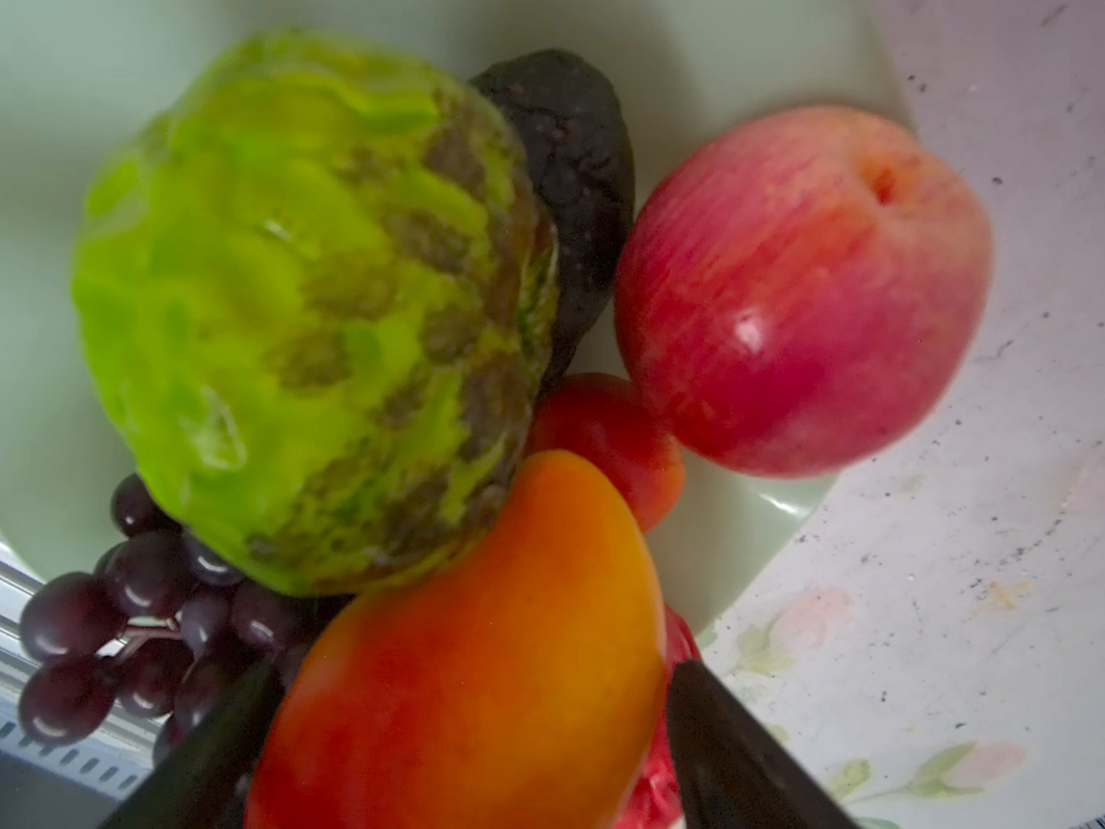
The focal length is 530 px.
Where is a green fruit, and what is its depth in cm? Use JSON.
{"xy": [314, 285], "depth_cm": 5.5}
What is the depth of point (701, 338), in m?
0.09
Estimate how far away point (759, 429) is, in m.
0.09
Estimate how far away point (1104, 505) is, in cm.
22.9
